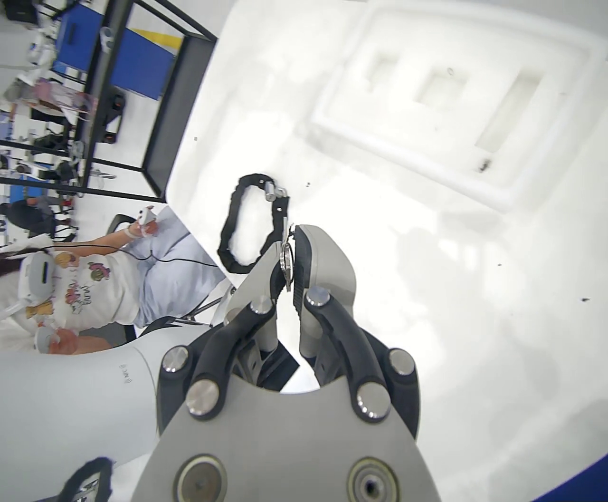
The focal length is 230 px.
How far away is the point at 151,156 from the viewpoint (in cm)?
123.9

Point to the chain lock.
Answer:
[237, 229]

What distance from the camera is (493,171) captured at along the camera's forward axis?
9.62 inches

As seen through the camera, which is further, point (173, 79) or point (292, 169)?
point (173, 79)

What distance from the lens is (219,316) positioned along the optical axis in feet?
3.173

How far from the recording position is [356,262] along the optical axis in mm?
374

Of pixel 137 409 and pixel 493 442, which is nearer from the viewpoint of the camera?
pixel 493 442

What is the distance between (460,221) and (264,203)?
0.353m

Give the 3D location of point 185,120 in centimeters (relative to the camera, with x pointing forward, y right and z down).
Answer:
(102.1, -50.3, -55.1)

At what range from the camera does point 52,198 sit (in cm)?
367.1

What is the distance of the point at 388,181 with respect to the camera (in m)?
0.343

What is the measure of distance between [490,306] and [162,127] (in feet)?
4.827

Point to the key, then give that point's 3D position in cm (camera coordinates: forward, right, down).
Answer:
[287, 259], at (10.8, -0.4, 0.9)

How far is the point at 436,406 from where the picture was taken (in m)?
0.302

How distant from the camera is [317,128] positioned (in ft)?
1.356

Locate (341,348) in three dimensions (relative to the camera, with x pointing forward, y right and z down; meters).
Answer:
(0.071, 0.014, 0.034)

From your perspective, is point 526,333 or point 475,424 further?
point 475,424

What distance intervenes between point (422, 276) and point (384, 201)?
12.4cm

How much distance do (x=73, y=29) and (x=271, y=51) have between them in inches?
74.48
